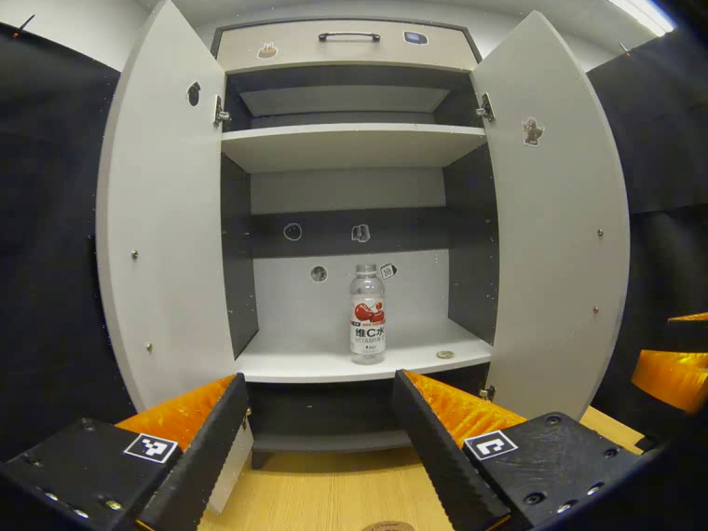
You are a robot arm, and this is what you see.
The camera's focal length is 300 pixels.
> Can you tell if point <104, 142> is closer to the camera than point <460, 100>? (yes/no)
Yes
> How far back from the lens is point <241, 48>? Roughly is fine. Tell me briefly.
Along the camera's viewing axis, point <241, 48> is 14 inches out.
> Along the viewing direction, how far away is point <320, 133>? Roughly is fine. Tell me briefly.
Looking through the camera, point <320, 133> is about 17 inches away.
> What's the depth to point <365, 465>? Roughly is fine. Tell me briefly.
Point <365, 465> sits 21 inches from the camera.
> the depth at point <79, 230>? Roughly is fine. Tell me briefly.
Relative to the camera, point <79, 230> sits at a depth of 23 inches.
